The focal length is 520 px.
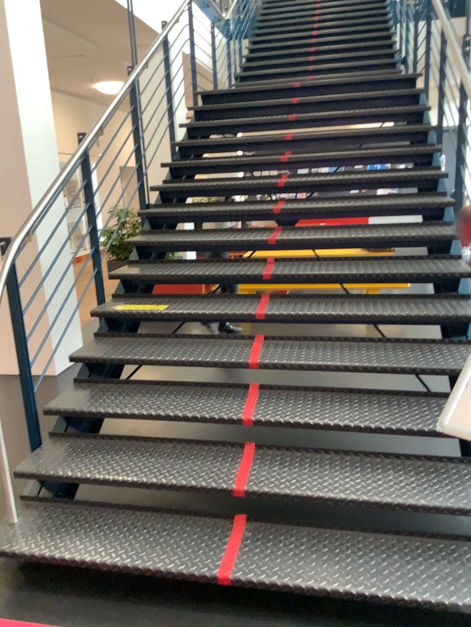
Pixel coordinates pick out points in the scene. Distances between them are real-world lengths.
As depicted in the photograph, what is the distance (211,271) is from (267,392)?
1.03m

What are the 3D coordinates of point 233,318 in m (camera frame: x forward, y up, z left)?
(3.00, -0.07, 0.01)

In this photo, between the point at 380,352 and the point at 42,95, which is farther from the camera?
the point at 42,95

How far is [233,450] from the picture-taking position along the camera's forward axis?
244 centimetres

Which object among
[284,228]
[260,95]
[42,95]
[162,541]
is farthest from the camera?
[260,95]

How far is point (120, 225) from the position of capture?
3.57 metres

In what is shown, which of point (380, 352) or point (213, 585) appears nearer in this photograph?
point (213, 585)

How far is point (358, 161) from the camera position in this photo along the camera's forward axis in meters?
3.98

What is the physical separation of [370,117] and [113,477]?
139 inches

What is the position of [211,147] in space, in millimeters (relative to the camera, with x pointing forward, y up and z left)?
(4336, 1333, 196)

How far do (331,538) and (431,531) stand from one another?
47 centimetres

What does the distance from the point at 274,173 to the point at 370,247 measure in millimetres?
1172

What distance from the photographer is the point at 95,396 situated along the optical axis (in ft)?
8.73

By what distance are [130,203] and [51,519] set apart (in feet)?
7.58

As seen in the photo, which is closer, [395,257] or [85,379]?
[85,379]

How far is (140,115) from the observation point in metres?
3.81

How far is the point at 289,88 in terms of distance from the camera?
190 inches

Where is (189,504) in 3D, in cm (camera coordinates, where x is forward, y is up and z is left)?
(236, -90, 21)

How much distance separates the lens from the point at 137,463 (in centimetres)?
232

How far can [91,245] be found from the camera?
3.24 metres

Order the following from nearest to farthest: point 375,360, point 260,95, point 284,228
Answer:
1. point 375,360
2. point 284,228
3. point 260,95

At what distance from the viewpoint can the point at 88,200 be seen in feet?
10.2

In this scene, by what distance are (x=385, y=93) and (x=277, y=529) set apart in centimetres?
381
